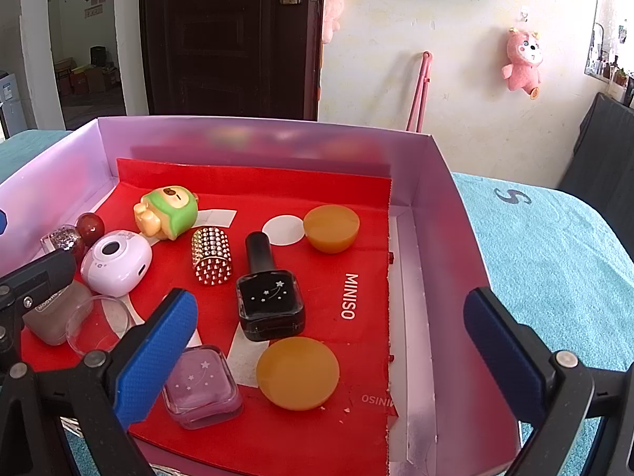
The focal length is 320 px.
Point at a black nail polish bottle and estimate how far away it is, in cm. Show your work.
Location: (271, 297)
Edge pixels: (236, 290), (297, 281)
Size in pixels = √((297 − 236)² + (290 − 281)²) = 62 px
True size ≈ 3.3 cm
Depth = focal length × true size ÷ size in pixels = 320 × 3.3 ÷ 62 = 17.0 cm
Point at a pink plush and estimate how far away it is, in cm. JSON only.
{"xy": [522, 61], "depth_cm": 87.5}
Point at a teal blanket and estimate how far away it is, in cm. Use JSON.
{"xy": [565, 281], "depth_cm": 19.4}
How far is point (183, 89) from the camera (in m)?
1.06
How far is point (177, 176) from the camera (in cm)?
25.2
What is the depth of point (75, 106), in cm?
283.2
